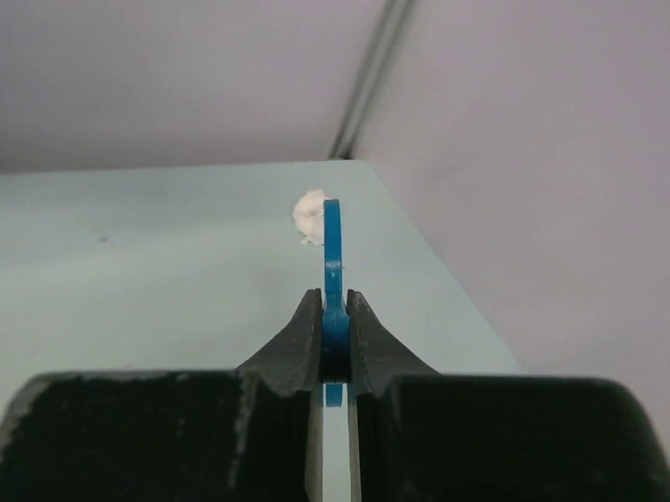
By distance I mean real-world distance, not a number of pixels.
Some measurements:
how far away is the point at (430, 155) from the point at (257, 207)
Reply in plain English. That's roughly 23.1 cm.
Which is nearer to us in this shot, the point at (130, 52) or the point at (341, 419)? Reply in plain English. Should be the point at (341, 419).
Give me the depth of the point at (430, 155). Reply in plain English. 52.8 cm or so.
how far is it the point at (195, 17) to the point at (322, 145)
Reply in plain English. roughly 26.5 cm
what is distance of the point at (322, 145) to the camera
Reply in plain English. Looks like 64.6 cm.
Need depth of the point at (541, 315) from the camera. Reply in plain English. Roughly 42.8 cm.
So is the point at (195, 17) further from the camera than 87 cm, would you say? no
